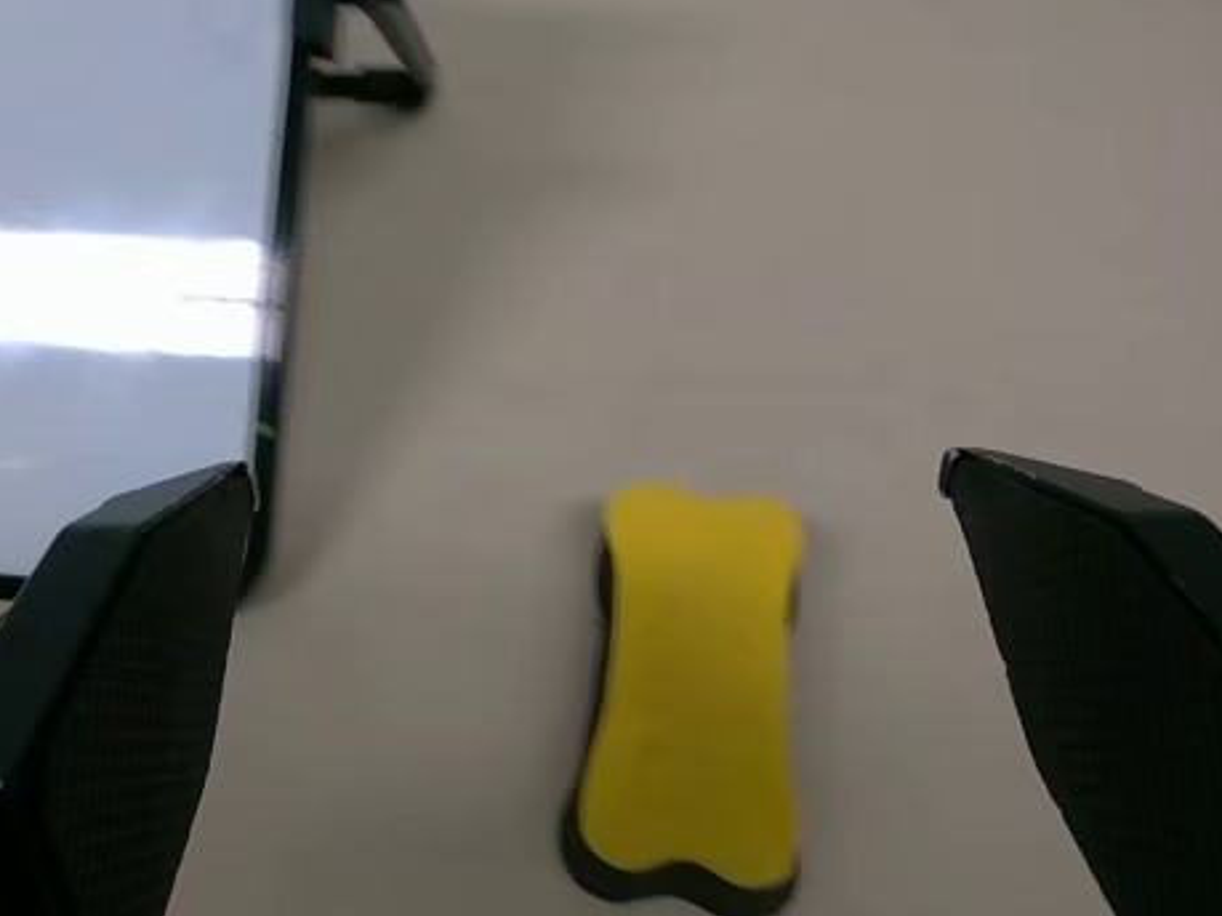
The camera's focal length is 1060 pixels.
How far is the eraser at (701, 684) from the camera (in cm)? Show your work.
True span ≈ 7.2 cm
Opposite edges: (673, 899), (726, 497)
Span in the image = √((726 - 673)² + (899 - 497)²) = 405 px
Distance = focal length · true span / span in the image = 1060 · 7.2 / 405 = 18.8 cm
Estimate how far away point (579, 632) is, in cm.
20.0
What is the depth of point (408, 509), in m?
0.213
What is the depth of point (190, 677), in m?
0.085
